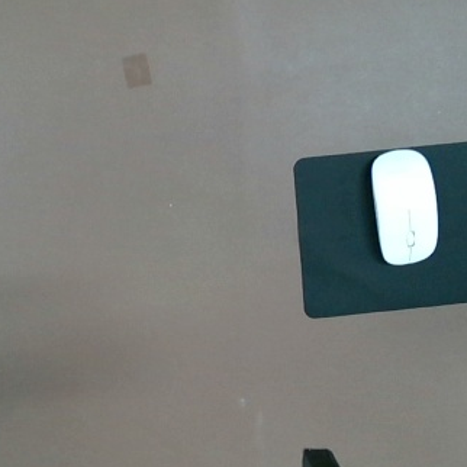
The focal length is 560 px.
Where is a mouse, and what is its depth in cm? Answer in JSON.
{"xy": [403, 177], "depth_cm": 53.1}
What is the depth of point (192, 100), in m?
0.533
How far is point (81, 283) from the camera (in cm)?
56.0
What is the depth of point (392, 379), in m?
0.573
